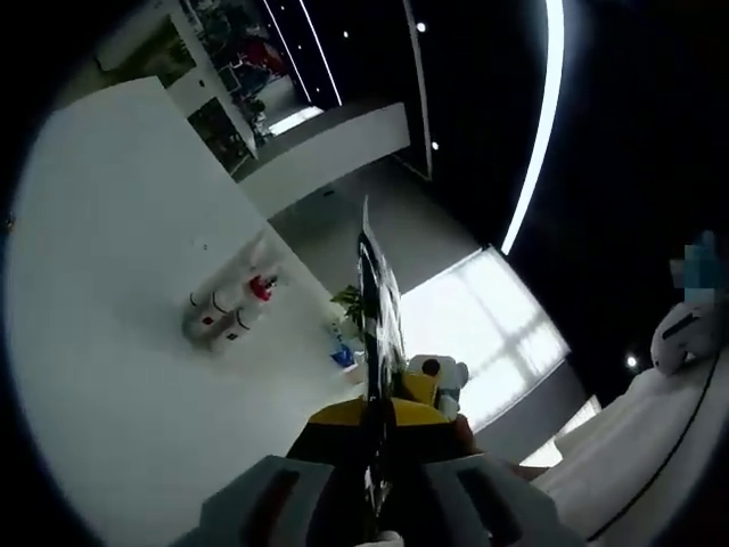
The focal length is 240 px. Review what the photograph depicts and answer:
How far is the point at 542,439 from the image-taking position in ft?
5.716

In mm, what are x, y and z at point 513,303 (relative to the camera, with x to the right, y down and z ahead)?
(1565, 172, 2415)

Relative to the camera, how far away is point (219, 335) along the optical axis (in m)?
0.304

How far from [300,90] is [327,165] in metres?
4.021

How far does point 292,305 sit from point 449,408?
2.346ft

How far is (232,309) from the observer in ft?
0.984

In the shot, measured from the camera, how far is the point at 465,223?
114.71 inches

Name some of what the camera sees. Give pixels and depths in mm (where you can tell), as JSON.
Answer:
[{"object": "white table", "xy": [103, 228]}, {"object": "skincare bottles", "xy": [228, 310], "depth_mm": 274}]

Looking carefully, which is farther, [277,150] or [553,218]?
[277,150]

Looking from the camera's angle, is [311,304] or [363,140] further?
[363,140]

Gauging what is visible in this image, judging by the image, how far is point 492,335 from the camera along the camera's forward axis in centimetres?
233.6

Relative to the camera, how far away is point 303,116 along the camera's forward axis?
4.284 m

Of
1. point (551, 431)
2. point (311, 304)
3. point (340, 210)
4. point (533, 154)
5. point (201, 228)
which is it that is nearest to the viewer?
point (201, 228)

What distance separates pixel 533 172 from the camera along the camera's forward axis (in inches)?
53.82

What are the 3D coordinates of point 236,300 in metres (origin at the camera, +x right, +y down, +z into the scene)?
(-0.189, 0.016, 0.289)

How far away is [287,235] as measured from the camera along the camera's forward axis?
3.244 metres

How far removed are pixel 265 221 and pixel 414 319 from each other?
1.896m

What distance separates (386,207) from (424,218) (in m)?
0.541
